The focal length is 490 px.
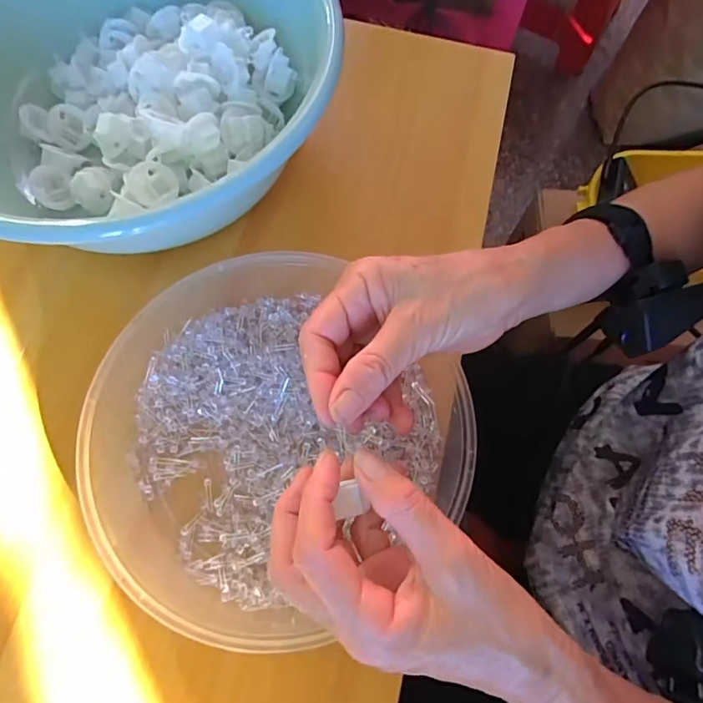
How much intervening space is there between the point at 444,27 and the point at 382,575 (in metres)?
0.847

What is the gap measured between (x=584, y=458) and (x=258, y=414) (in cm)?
24.1

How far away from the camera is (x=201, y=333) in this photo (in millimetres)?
331

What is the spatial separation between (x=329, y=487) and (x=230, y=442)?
124mm

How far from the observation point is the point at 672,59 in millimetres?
880

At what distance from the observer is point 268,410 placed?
1.061ft

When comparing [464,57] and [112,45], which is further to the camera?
[464,57]

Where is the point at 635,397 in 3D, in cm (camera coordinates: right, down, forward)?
(19.2, 3.1, 33.2)

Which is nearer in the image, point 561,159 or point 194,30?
point 194,30

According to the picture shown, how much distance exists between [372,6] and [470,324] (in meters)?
0.747

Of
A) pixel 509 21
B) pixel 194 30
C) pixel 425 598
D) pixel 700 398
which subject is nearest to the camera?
pixel 425 598

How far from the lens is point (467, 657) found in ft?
0.645

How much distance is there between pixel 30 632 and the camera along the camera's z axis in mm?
290

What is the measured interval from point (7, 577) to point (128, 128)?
1.009 feet

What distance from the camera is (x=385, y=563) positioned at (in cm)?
24.2

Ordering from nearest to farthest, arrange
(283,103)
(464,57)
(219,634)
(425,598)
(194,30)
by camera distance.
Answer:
(425,598) < (219,634) < (194,30) < (283,103) < (464,57)

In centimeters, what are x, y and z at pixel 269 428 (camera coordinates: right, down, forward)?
(-5.4, 5.1, 32.2)

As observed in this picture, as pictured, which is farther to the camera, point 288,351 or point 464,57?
point 464,57

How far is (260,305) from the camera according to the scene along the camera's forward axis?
0.349 m

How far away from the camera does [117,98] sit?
376mm

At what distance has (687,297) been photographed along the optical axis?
28.9 centimetres

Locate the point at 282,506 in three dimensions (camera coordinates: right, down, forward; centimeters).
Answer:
(-3.3, 7.5, 23.7)

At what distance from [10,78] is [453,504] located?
437mm
